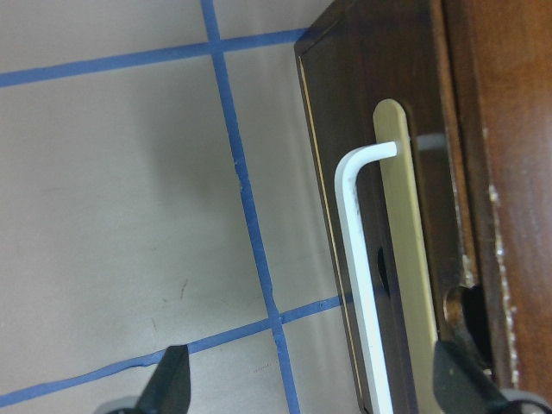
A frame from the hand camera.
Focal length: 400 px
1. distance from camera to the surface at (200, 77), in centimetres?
32.8cm
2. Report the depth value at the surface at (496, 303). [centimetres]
16.1cm
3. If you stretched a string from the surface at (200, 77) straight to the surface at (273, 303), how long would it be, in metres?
0.205m
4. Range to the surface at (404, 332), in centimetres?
23.5cm
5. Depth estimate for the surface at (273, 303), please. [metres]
0.361m
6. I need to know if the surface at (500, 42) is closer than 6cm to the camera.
no
